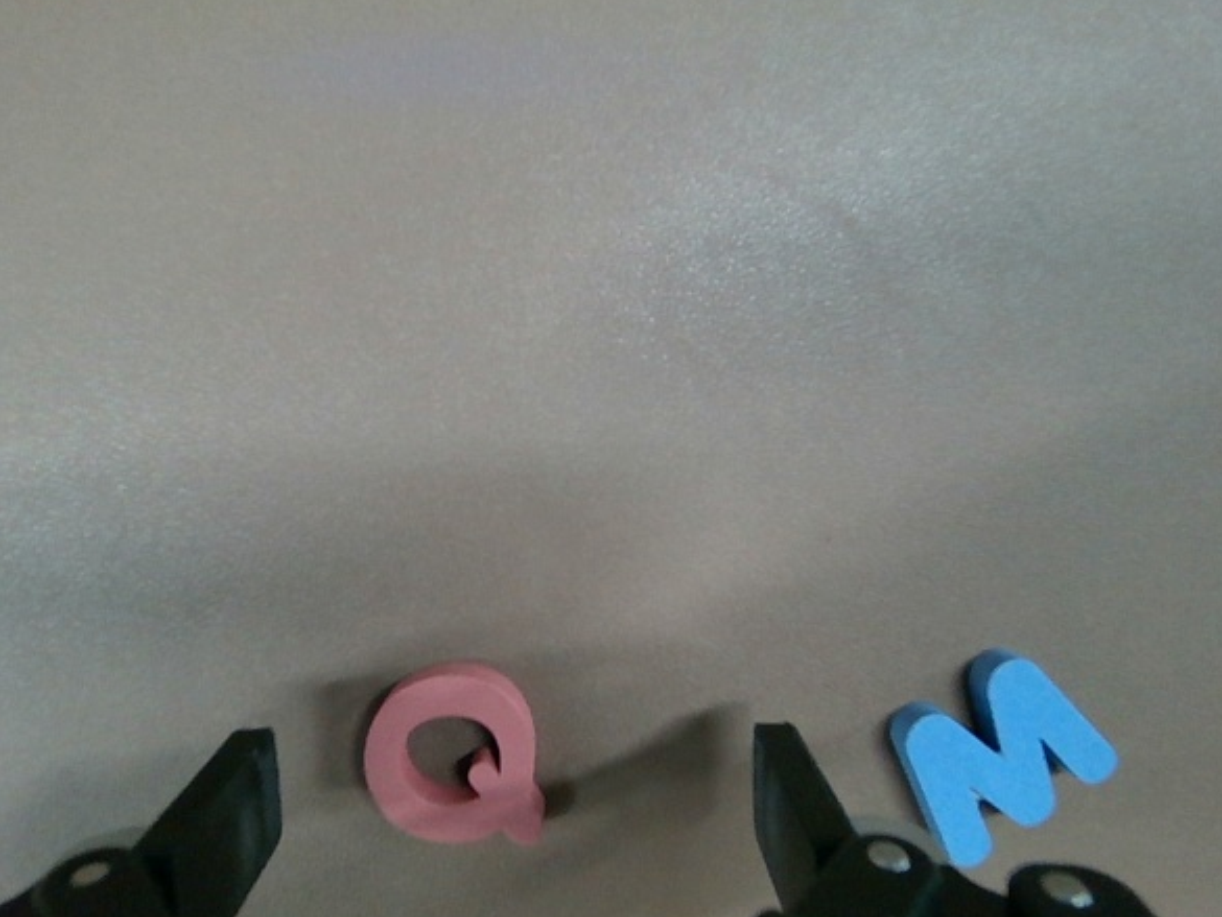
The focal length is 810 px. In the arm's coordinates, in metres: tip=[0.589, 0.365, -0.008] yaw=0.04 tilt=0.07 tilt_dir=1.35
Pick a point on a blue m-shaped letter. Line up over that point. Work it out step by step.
Blue m-shaped letter: pixel (1028, 719)
Going straight down, the gripper lands at: (517, 736)
Error right in the picture ≈ 0.099 m
Error up in the picture ≈ 0.005 m
Picture right, in the arm's axes = (cos(yaw), sin(yaw)) = (cos(0.04), sin(0.04)) = (0.999, 0.040)
Picture up, in the arm's axes = (-sin(yaw), cos(yaw)) = (-0.040, 0.999)
Move = error right * picture right + error up * picture up = 0.099 * (0.999, 0.040) + 0.005 * (-0.040, 0.999) = (0.099, 0.009) m
New position = tip + move = (0.589, 0.365) + (0.099, 0.009) = (0.688, 0.374) m
Length of the move = sqrt(0.099^2 + 0.009^2) = 0.099 m
Lined up before the move (within 0.02 m)? 0.099 >= 0.02, so no
